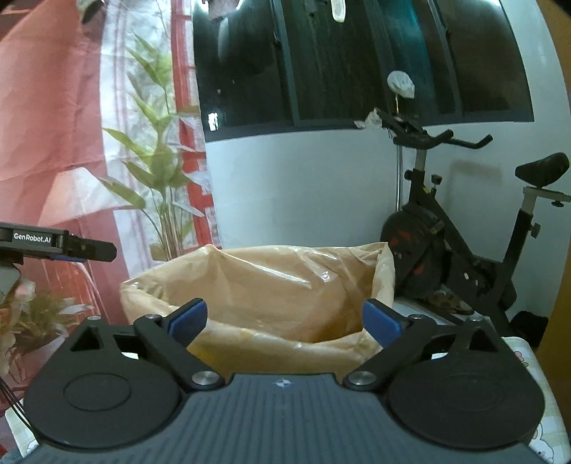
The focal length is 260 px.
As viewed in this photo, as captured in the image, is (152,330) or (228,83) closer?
(152,330)

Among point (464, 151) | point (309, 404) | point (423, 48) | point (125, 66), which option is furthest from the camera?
point (423, 48)

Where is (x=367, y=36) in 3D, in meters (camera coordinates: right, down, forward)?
(0.590, -1.398, 1.420)

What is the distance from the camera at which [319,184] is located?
4.501 feet

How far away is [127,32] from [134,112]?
28.9 centimetres

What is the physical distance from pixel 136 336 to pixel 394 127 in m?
1.272

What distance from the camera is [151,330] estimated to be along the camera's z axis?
0.250 ft

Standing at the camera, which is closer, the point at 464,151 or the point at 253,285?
the point at 253,285

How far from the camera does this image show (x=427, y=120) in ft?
4.508

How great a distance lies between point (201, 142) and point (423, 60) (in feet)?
5.058

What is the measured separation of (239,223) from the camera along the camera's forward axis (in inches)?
49.20

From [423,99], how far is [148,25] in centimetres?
157.3

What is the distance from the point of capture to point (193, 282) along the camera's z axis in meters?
0.392

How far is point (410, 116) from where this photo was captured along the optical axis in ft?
4.741

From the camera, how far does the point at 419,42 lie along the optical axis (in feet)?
4.167

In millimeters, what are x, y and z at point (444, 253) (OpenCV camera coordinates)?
(750, 84, 1079)

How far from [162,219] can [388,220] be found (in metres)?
1.144

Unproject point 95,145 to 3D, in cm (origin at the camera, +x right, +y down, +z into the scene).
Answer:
(-48.0, -23.0, 52.6)

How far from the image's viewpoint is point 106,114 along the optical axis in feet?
1.765

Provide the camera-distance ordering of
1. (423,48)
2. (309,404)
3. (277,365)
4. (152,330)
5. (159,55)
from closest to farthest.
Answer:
(309,404) → (152,330) → (277,365) → (159,55) → (423,48)

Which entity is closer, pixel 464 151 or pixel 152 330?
pixel 152 330

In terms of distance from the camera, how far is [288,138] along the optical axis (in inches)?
50.13

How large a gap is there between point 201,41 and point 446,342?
1.629m
